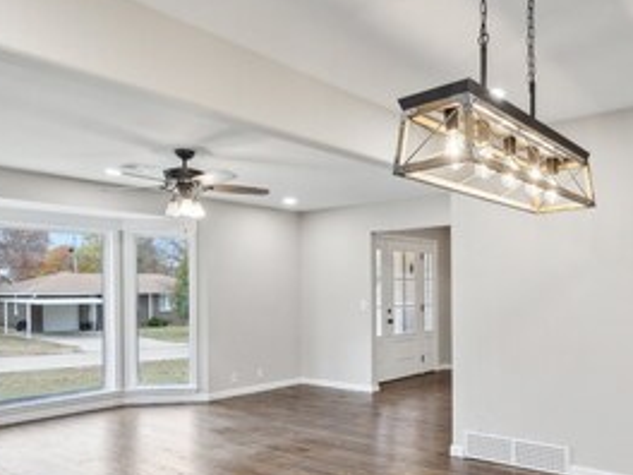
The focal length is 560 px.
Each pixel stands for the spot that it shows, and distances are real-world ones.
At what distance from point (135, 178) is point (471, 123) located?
5124 mm

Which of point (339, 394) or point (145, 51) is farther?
point (339, 394)

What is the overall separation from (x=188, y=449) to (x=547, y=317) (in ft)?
11.3

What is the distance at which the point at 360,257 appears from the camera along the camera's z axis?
8132 millimetres

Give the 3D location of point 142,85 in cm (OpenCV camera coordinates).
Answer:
(-75, -66, 276)

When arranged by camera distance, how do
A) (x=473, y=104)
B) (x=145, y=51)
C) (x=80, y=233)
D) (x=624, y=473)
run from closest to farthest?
(x=473, y=104) → (x=145, y=51) → (x=624, y=473) → (x=80, y=233)

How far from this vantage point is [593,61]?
121 inches

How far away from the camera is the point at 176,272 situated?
7.75 m

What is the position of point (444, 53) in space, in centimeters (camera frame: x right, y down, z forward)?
(72, -96, 304)

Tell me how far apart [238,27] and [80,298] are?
550 cm

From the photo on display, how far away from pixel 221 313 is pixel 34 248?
2.30 metres

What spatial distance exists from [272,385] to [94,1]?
650 cm

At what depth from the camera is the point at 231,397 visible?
7693 millimetres

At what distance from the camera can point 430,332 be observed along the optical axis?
9.15 meters

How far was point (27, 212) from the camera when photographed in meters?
6.78

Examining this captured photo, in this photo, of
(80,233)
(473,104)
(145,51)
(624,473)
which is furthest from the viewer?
(80,233)

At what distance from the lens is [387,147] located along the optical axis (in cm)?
410

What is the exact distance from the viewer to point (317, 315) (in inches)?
337

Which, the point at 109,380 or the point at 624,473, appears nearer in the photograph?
the point at 624,473

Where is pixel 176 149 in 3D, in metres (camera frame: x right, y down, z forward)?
(-1.13, -0.70, 5.10)

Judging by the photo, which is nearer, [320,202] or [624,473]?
[624,473]

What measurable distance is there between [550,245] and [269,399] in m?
4.69

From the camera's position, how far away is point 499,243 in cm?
435
